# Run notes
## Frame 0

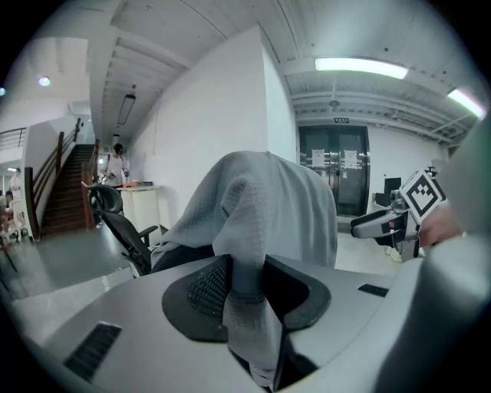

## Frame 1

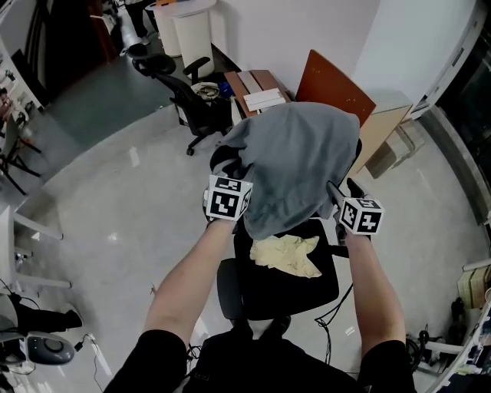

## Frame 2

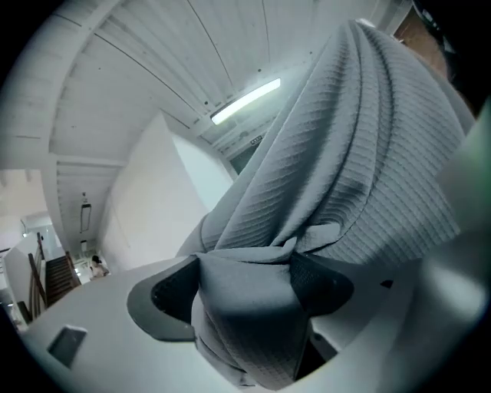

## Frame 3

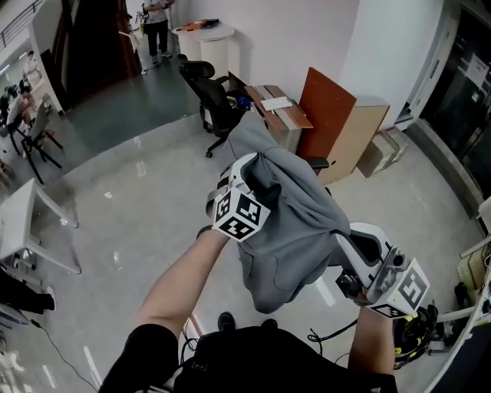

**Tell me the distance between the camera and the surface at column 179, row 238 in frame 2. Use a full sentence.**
The surface at column 179, row 238 in frame 2 sits about 1.20 m away.

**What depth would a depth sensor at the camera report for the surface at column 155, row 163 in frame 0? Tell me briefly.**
1.64 m or so.

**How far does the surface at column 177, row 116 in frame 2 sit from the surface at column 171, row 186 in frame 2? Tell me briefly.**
The distance is about 1.22 m.

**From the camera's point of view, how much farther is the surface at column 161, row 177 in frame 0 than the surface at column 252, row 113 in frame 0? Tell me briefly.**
My estimate is 0.82 m.

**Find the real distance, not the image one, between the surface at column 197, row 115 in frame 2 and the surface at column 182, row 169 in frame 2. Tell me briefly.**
Straight line: 1.26 m.

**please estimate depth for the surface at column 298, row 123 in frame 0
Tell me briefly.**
Its depth is about 2.65 m.

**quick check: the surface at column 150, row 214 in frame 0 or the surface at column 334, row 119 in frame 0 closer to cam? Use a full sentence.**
Pretty sure it's the surface at column 150, row 214 in frame 0.

